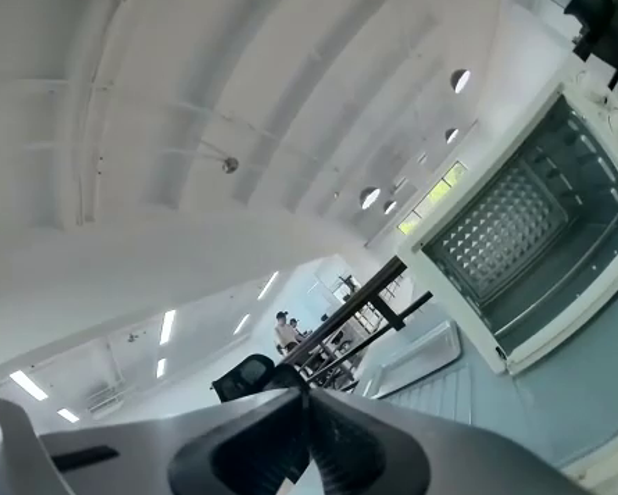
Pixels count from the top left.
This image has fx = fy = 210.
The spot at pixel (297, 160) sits 14 feet from the camera.
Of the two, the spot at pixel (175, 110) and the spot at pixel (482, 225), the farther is the spot at pixel (175, 110).
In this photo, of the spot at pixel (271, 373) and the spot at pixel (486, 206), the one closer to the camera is the spot at pixel (486, 206).
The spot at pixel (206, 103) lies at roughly 7 feet from the camera.
